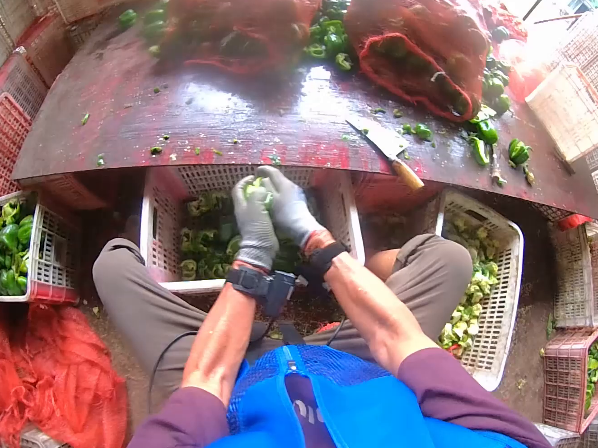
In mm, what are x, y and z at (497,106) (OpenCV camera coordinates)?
(693, -441, 740)

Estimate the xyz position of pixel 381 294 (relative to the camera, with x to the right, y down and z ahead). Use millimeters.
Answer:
(116, 98, 371)

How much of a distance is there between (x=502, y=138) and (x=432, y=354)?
84.9cm

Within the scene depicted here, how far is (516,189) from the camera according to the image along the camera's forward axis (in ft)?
2.152

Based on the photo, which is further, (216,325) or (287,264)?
(287,264)

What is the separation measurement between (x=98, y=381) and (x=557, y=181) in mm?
1787

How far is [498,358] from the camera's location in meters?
0.583

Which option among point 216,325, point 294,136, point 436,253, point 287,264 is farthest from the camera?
point 287,264

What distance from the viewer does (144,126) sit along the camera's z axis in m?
0.609

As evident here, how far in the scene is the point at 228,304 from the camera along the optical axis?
0.373m

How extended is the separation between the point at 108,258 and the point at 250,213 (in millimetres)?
291

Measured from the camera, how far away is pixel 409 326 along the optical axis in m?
0.325

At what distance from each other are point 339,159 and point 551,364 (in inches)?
52.93

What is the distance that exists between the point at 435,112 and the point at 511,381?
1.129 meters

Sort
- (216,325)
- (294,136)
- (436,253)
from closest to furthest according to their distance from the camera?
1. (216,325)
2. (436,253)
3. (294,136)

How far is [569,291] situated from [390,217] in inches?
41.54

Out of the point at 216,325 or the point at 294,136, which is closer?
the point at 216,325

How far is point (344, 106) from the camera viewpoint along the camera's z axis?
0.669m

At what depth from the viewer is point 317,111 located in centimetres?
65.1

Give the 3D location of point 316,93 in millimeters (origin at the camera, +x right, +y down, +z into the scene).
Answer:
(40, -342, 669)

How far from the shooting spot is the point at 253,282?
0.393 meters

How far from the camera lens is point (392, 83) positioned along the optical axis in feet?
2.193

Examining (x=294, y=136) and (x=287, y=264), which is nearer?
(x=294, y=136)
